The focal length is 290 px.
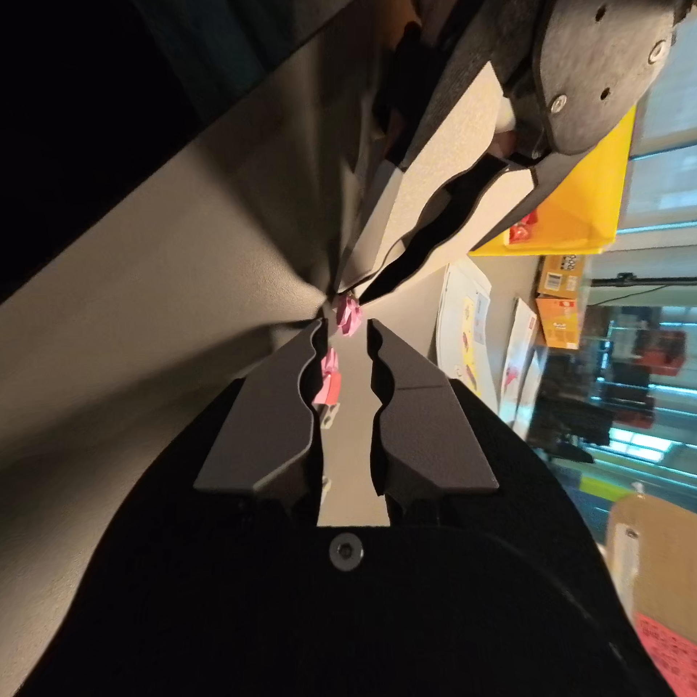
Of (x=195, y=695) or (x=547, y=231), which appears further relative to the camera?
(x=547, y=231)

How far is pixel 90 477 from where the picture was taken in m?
0.09

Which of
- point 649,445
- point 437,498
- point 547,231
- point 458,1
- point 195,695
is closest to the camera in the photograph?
point 195,695

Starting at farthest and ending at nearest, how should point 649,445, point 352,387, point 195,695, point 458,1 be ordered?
point 649,445, point 352,387, point 458,1, point 195,695

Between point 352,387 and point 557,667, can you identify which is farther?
point 352,387

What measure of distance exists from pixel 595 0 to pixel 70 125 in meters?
0.16

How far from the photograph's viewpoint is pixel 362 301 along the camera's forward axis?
16.6 centimetres

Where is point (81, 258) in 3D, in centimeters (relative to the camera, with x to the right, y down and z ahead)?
(-7.6, -2.6, 8.3)

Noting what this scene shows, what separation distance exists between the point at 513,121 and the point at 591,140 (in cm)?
3.4

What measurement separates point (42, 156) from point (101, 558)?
9.8 cm

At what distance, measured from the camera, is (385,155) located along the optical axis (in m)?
0.12

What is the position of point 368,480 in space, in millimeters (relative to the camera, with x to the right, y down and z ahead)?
(14, 94, 207)

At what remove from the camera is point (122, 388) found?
0.09 metres

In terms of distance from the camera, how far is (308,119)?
13.3 centimetres

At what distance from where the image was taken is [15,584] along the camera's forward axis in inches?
3.20

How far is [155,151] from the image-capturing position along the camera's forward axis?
0.09 metres

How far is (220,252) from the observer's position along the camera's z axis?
11.2 centimetres

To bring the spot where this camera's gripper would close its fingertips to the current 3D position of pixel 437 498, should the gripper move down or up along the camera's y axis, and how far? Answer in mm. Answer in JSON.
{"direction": "down", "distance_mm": 46}

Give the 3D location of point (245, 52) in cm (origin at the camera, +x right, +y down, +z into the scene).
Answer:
(-3.9, -11.1, 11.0)

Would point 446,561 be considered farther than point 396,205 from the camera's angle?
No

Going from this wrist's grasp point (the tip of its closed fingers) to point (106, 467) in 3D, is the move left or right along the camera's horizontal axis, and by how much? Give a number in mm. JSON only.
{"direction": "left", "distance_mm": 77}

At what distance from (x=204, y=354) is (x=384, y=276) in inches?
3.86

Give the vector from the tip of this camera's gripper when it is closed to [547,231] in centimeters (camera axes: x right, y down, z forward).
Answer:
(27.8, -14.9, 25.5)

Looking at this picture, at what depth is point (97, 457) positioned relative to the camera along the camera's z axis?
0.300ft

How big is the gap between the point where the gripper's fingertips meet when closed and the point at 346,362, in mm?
30

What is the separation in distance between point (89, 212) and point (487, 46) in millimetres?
132

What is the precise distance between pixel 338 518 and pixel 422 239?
0.569 ft
